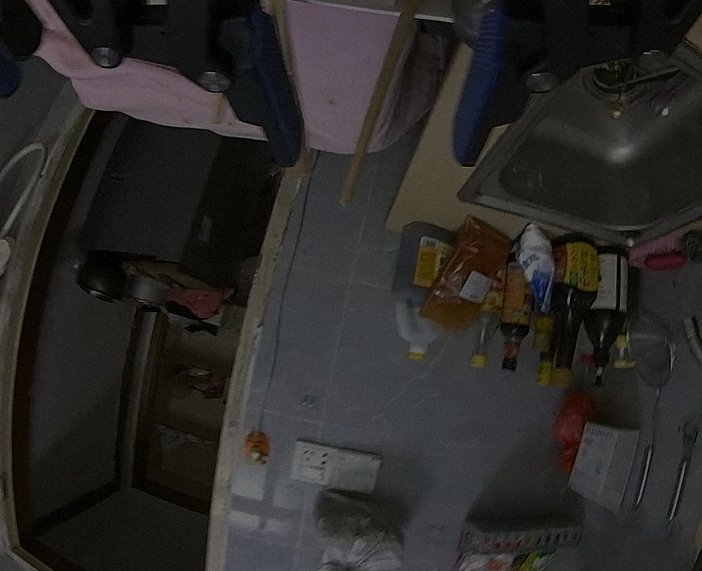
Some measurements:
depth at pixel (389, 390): 0.760 m
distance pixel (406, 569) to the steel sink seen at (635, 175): 0.917 m
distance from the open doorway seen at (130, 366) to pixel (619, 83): 2.192 m
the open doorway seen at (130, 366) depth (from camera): 1.775 m
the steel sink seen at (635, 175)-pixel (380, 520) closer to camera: the steel sink seen at (635, 175)
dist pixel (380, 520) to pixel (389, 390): 0.267 m
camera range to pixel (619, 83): 0.417 m
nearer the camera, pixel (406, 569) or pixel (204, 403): pixel (406, 569)
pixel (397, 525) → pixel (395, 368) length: 0.326 m
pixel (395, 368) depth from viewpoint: 0.768 m
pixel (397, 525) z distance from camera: 0.656 m
